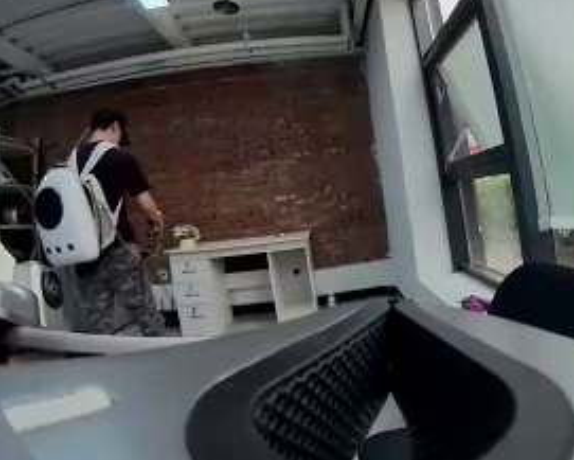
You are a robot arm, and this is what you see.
In this image, the depth of pixel 390,83 is roughly 1.87 metres.
Comparing how far pixel 289,244 and pixel 159,115 are from the camera, the farther is pixel 159,115.
The camera sees pixel 221,119 at a depth of 3.11 metres.
